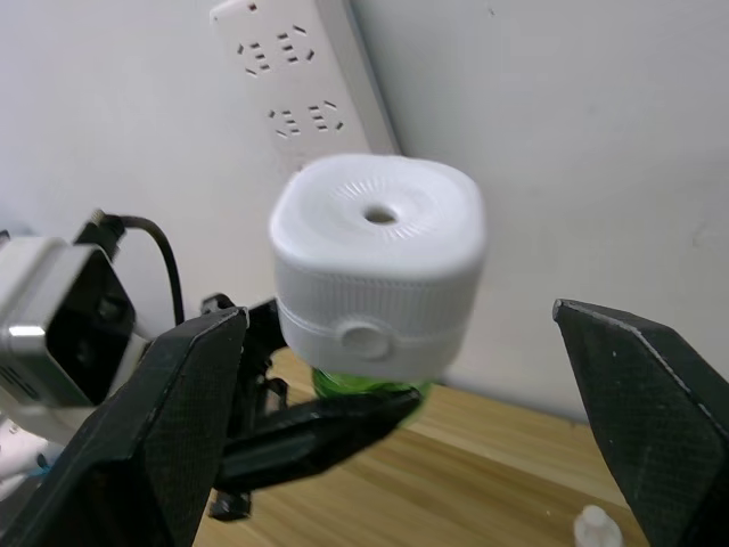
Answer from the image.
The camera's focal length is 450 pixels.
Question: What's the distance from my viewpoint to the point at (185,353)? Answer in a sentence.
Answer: Measured from the camera, the point at (185,353) is 2.9 inches away.

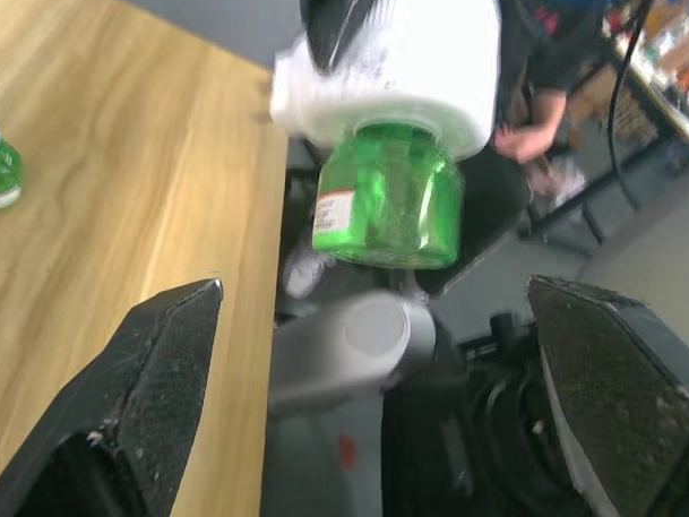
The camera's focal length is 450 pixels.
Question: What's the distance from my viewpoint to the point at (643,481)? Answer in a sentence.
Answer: Measured from the camera, the point at (643,481) is 2.6 inches away.

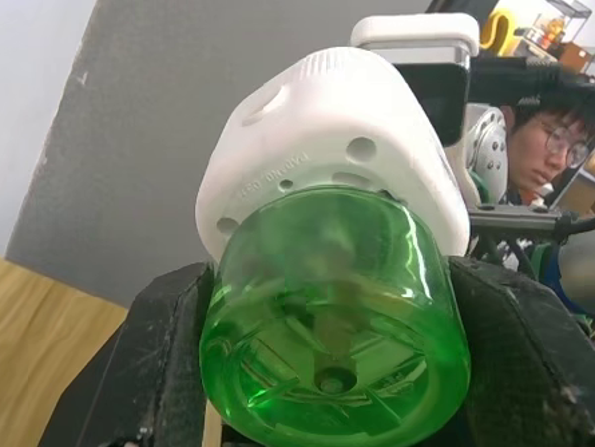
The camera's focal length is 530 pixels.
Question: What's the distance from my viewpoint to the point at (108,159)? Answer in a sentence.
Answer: Measured from the camera, the point at (108,159) is 27.5 inches away.

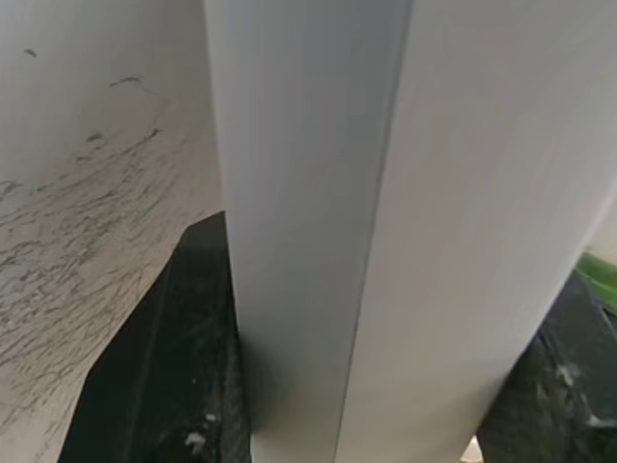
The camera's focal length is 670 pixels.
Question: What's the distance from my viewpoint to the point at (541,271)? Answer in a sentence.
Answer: Measured from the camera, the point at (541,271) is 2.3 inches away.

